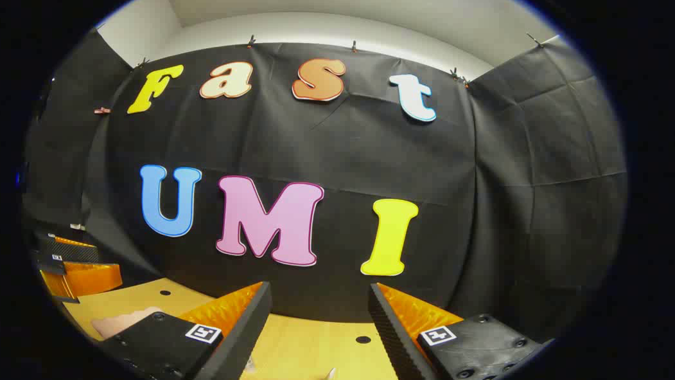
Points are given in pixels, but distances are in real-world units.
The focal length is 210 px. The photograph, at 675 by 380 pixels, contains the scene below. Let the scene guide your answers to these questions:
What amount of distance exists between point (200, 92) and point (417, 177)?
97.1cm

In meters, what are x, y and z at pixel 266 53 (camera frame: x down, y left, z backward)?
(-0.739, 0.315, -0.722)

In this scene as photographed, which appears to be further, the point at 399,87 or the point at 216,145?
the point at 399,87

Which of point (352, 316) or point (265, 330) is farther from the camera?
point (352, 316)

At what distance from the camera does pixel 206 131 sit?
25.41 inches

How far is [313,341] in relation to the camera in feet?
1.751

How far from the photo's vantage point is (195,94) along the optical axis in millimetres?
636

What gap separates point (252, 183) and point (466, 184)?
807 millimetres

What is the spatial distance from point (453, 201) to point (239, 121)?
2.881 ft

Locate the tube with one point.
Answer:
(329,377)

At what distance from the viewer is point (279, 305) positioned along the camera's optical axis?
65.8 centimetres

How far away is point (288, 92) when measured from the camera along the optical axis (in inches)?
27.46

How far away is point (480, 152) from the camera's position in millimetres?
714

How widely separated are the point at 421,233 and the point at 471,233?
24.8cm

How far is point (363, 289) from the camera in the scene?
25.59 inches

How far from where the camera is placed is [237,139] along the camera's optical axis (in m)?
0.656

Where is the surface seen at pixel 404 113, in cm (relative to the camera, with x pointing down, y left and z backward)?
(-33.4, -26.3, -71.6)
